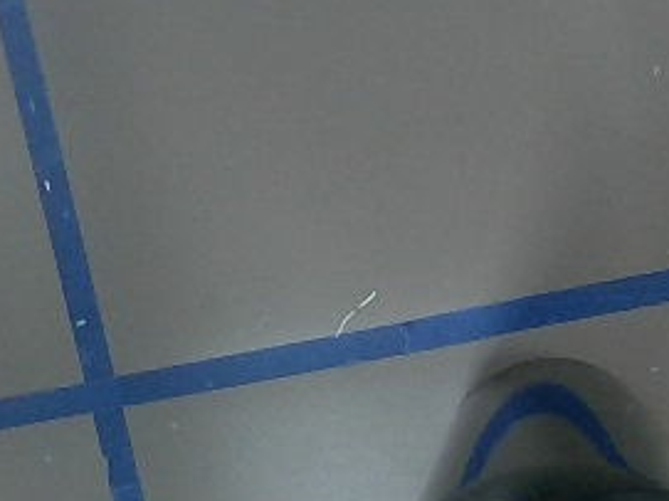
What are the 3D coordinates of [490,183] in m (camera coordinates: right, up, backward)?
(0.047, 0.020, -0.344)

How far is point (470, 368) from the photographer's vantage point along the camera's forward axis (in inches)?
13.74

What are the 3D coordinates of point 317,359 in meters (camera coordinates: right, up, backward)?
(-0.005, -0.034, -0.358)

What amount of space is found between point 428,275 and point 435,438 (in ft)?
0.168

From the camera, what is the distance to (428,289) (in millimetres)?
350

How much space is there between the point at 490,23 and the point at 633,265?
3.28 inches

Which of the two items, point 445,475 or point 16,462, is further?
point 16,462

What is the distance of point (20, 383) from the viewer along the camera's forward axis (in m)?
0.376

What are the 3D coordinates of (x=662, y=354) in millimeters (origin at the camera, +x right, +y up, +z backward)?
(100, -31, -338)

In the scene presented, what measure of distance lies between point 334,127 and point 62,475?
14.3 cm

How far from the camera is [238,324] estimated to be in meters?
0.362

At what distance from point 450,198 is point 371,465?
0.287 feet

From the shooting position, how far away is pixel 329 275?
1.165 feet

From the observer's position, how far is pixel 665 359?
13.30 inches

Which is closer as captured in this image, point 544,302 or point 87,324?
point 544,302

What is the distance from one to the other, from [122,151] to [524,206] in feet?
0.408

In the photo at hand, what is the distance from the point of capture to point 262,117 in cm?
35.5

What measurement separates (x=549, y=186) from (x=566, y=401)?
2.61 inches

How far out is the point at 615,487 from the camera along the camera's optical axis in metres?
0.197

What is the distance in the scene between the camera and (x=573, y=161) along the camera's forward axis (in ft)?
1.112
